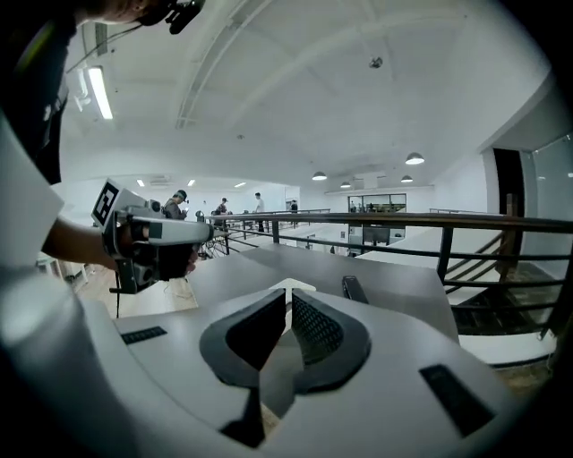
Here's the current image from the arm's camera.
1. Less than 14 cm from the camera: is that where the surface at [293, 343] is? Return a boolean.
False
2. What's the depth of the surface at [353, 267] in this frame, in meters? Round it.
Approx. 0.65 m.
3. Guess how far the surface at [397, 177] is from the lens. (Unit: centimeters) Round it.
Approx. 495 cm.
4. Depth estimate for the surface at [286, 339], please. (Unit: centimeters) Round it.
Approx. 28 cm.
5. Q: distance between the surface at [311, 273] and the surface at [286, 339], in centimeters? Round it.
Approx. 38 cm.
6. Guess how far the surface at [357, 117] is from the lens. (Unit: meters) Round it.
Approx. 2.84 m.
